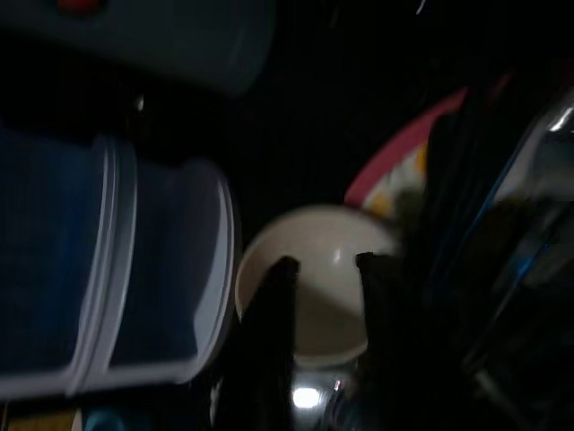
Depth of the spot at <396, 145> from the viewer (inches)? 6.8
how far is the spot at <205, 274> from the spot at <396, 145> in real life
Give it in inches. 8.2
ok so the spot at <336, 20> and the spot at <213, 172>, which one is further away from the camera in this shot spot at <213, 172>
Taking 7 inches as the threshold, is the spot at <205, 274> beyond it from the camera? yes
